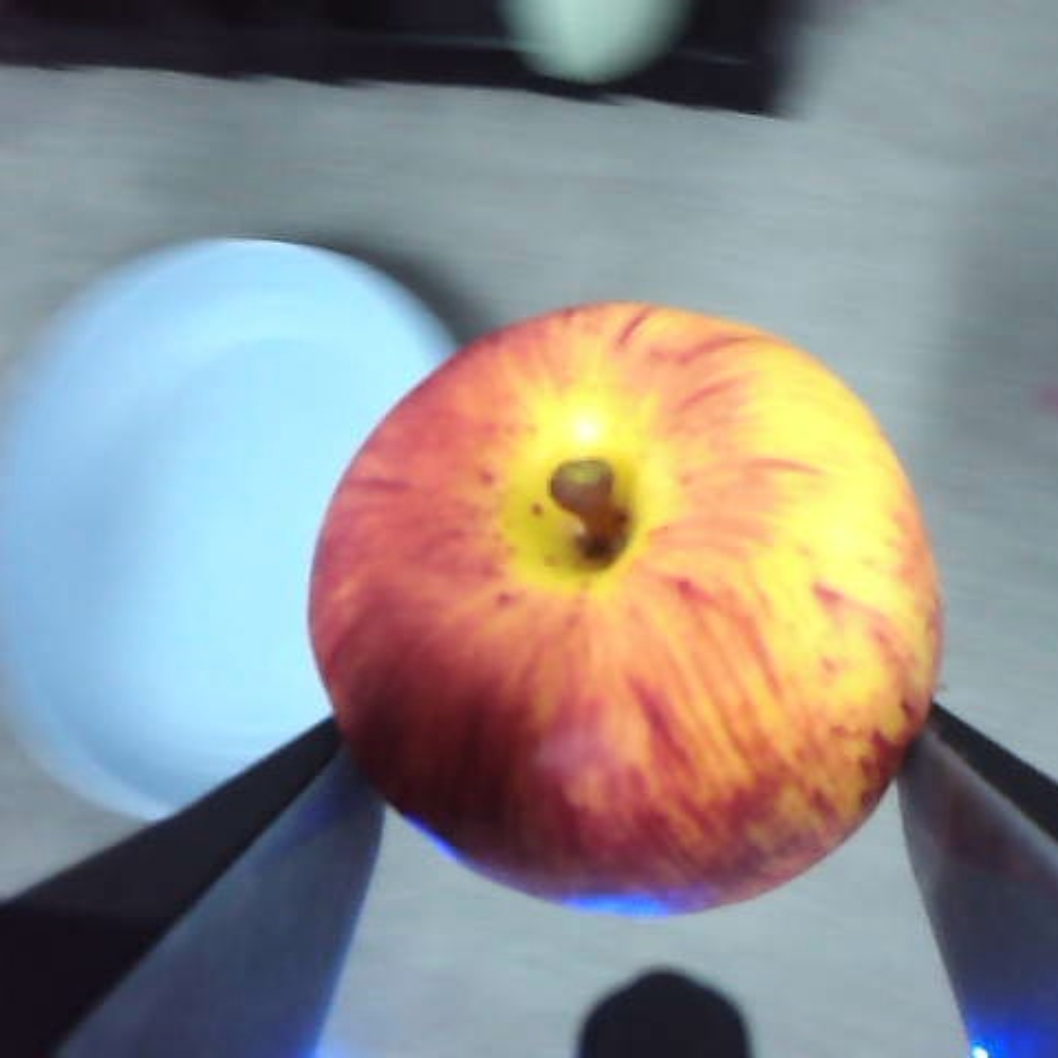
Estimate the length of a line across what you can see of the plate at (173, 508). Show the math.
Real size ≈ 20.4 cm
Opposite edges: (86, 794), (270, 242)
Size in the image = √((270 − 86)² + (794 − 242)²) = 582 px
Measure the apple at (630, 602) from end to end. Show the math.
Real size ≈ 6.8 cm
Opposite edges: (314, 575), (940, 630)
Size in the image = √((940 − 314)² + (630 − 575)²) = 628 px
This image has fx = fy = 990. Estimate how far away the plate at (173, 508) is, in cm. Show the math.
Depth = focal length × real size / size in the image = 990 × 20.4 / 582 = 34.7 cm
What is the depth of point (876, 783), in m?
0.102
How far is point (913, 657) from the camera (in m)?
0.102
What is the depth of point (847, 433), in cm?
10.6
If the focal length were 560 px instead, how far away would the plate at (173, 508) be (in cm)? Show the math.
Depth = focal length × real size / size in the image = 560 × 20.4 / 582 = 19.6 cm
